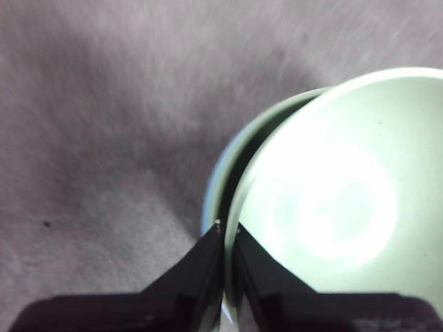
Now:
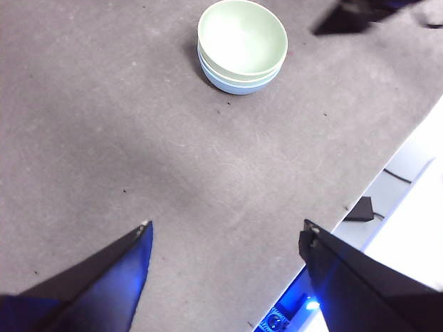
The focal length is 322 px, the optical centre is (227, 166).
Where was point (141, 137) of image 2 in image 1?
[101, 90]
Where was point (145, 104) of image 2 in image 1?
[119, 6]
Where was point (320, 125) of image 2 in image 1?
out of view
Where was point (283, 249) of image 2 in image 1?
out of view
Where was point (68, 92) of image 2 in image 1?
out of view
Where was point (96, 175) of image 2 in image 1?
out of view
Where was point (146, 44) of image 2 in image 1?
out of view
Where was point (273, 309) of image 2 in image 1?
on the gripper
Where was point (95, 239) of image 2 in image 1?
out of view
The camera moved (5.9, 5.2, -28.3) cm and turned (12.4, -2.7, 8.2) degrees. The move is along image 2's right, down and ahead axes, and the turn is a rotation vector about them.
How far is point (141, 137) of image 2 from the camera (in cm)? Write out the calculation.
Match in image 1: (101, 90)
Lens distortion: small
Without the rotation = (101, 90) rotated by (-12.4, 2.7, -8.2) degrees = (116, 178)
Parallax in y = 178 - 137 = 41 px
Pixels from centre = 178 - 166 = 12 px
Depth = (focal length * move down - pixels from centre * move ahead) / parallax = (322 * 5.2 - 12 * (-28.3)) / 41 = (1674.4 - (-339.6)) / 41 = 2014 / 41 = 49.1 cm
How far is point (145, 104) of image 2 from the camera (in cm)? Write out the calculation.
Match in image 1: (119, 6)
Lens distortion: small
Without the rotation = (119, 6) rotated by (-12.4, 2.7, -8.2) degrees = (128, 101)
Parallax in x = 128 - 145 = -17 px
Pixels from centre = 128 - 227 = -99 px
Depth = (focal length * move right - pixels from centre * move ahead) / parallax = (322 * 5.9 - (-99) * (-28.3)) / (-17) = (1899.8 - 2801.7) / (-17) = -901.9 / (-17) = 53.1 cm
